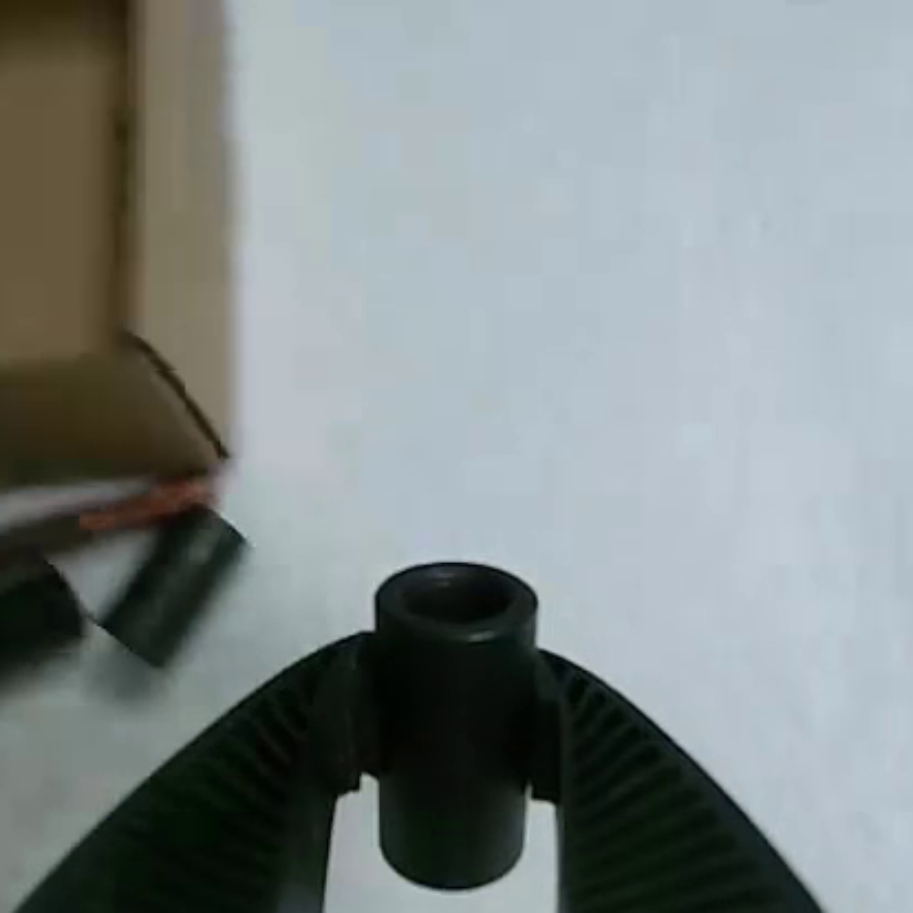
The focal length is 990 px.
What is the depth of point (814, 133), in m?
0.274
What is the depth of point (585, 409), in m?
0.249
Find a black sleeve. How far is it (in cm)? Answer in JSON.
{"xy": [453, 772], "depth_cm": 12.8}
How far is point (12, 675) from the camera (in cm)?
23.3
